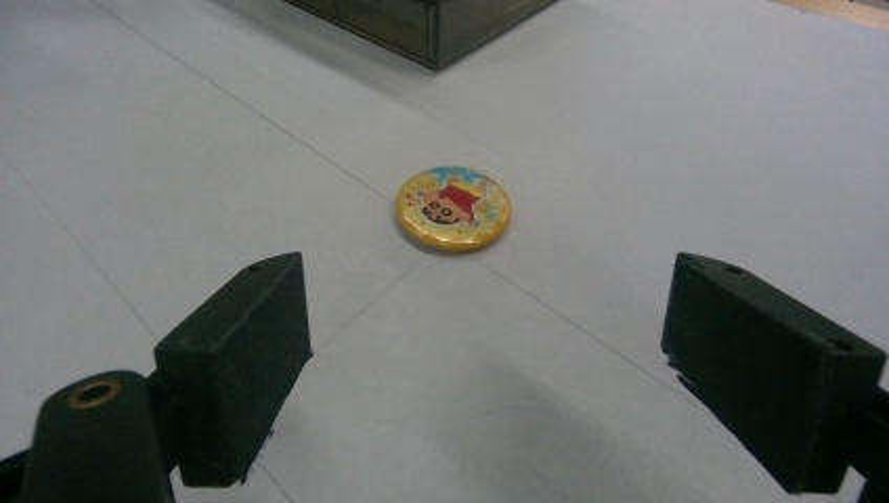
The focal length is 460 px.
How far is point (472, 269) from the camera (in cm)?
16.1
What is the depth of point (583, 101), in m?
0.225
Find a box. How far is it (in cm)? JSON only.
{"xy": [432, 30], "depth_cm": 22.2}
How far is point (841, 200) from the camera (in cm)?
18.6
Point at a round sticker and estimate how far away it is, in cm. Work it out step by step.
Pixel: (451, 204)
Endpoints: (397, 209), (510, 209)
Size in the image = 510 - 397 = 113 px
Actual size ≈ 4.3 cm
Distance from the camera = focal length × actual size / size in the image = 460 × 4.3 / 113 = 17.5 cm
